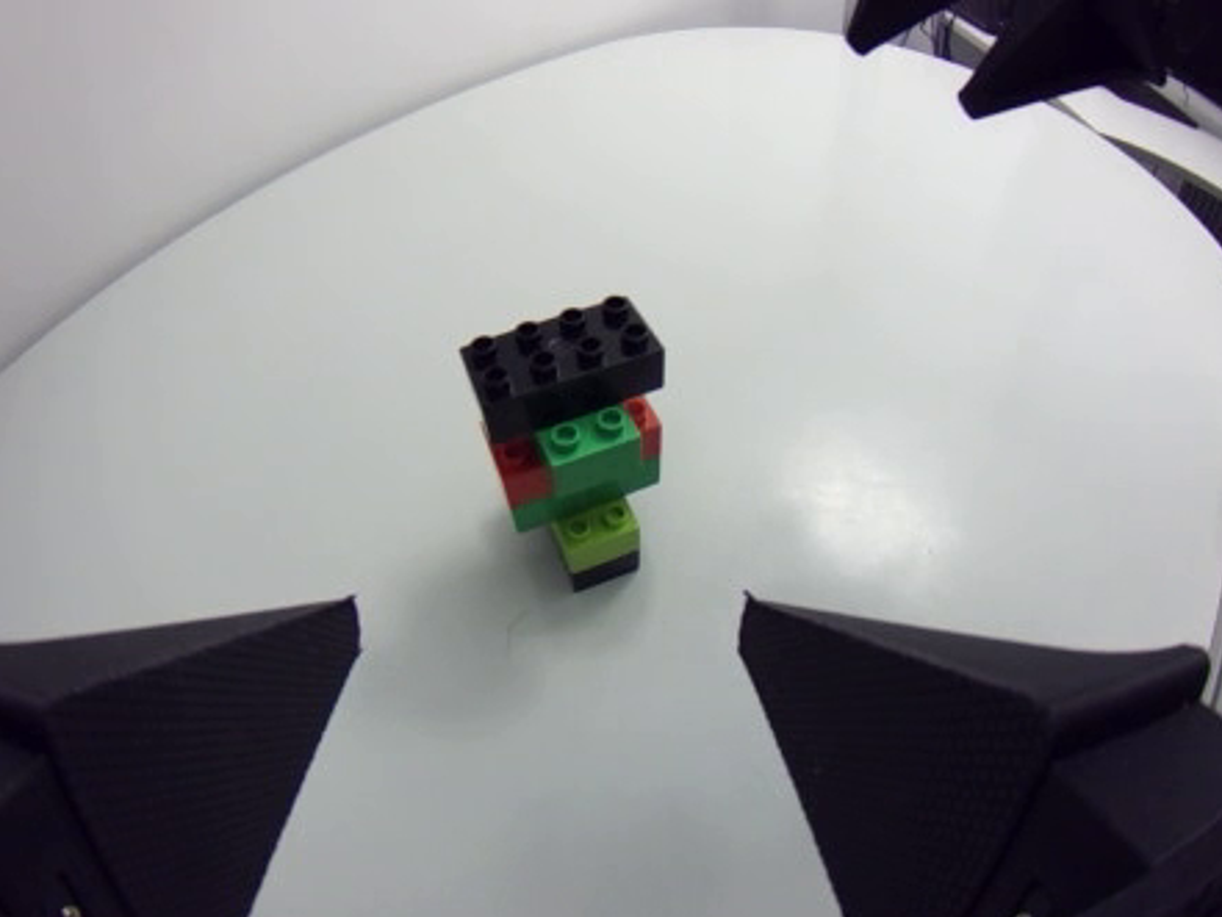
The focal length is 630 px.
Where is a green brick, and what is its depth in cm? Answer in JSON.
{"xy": [594, 530], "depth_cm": 25.1}
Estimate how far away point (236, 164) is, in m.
0.571
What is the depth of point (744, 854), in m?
0.199
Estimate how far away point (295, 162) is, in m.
0.616
